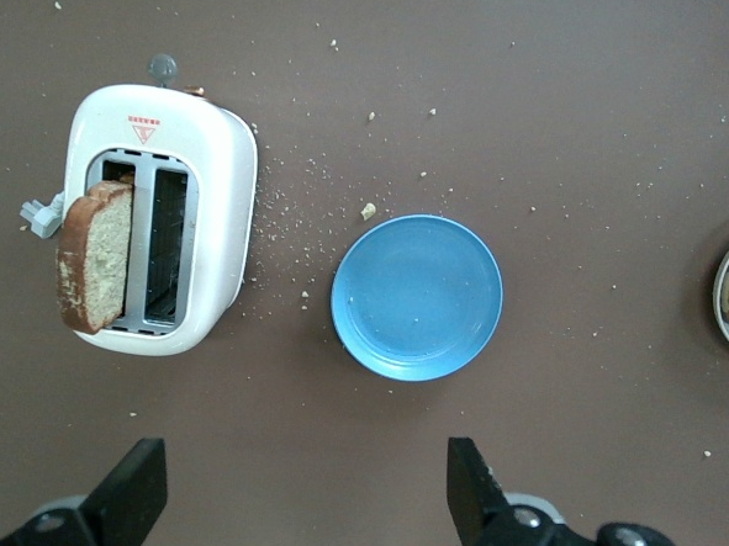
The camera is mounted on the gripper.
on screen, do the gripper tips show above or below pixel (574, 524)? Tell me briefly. In the shot, the gripper tips are above pixel (574, 524).
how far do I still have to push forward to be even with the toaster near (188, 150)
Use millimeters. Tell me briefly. The approach depth from the fingertips to the toaster near (188, 150) is about 217mm.
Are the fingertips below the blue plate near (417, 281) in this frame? Yes.
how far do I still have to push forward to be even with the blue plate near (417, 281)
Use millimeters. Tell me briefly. The approach depth from the fingertips to the blue plate near (417, 281) is about 400mm.
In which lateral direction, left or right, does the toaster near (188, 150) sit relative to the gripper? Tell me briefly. In the photo, the toaster near (188, 150) is found to the left of the gripper.
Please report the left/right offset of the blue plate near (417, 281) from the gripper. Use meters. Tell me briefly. The lateral offset of the blue plate near (417, 281) from the gripper fingertips is 0.102m right.
